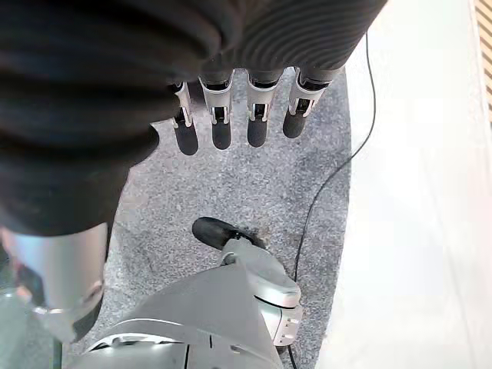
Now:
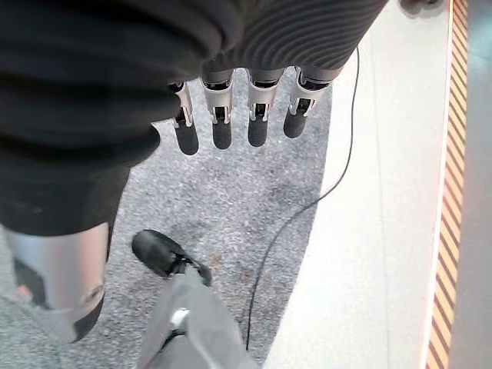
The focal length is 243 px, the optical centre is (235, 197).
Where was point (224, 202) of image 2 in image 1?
[260, 181]
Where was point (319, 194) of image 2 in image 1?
[350, 153]
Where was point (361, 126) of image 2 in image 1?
[381, 75]
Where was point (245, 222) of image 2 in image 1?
[283, 194]
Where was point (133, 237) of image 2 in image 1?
[192, 225]
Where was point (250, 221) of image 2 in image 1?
[288, 192]
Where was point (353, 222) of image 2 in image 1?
[391, 171]
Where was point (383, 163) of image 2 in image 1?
[412, 105]
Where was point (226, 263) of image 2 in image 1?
[274, 232]
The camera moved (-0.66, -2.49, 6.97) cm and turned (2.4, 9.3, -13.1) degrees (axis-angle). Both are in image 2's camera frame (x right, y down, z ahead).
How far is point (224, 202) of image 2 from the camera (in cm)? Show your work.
Same point in image 1: (260, 181)
Lens distortion: small
Without the rotation = (260, 181) rotated by (-2.4, -9.3, 13.1) degrees = (223, 193)
Shift in y = 193 - 202 = -9 px, too small to triangulate
Estimated depth ≈ 61.0 cm
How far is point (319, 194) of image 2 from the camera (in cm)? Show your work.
Same point in image 1: (350, 153)
Lens distortion: small
Without the rotation = (350, 153) rotated by (-2.4, -9.3, 13.1) degrees = (310, 187)
Shift in x = 310 - 319 = -9 px, too small to triangulate
Estimated depth ≈ 68.5 cm
